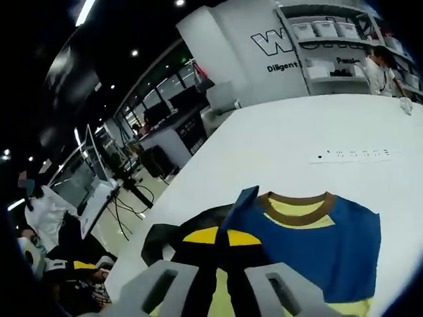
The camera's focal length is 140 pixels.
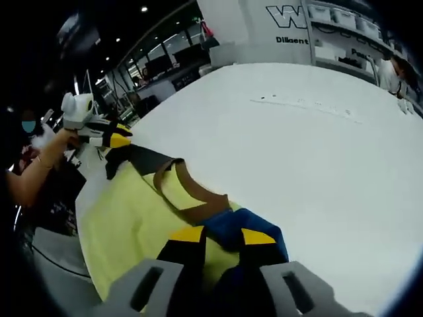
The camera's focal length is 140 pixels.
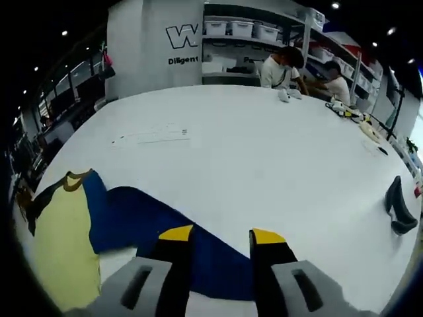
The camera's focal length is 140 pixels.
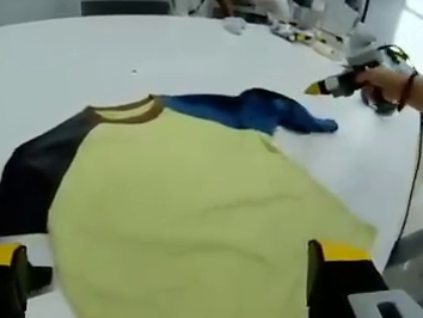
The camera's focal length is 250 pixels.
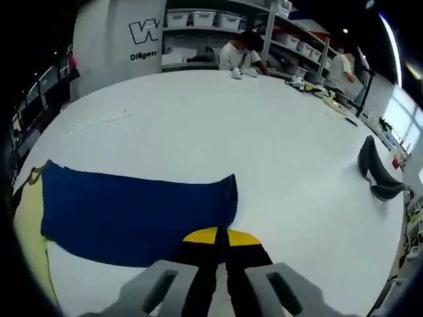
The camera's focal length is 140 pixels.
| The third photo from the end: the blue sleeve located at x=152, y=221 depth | 16.6 cm |
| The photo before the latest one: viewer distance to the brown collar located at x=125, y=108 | 38.7 cm |
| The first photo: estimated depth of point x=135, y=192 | 60.3 cm |
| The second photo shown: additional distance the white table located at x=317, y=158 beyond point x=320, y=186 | 2.6 cm |
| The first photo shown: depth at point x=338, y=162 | 24.1 cm |
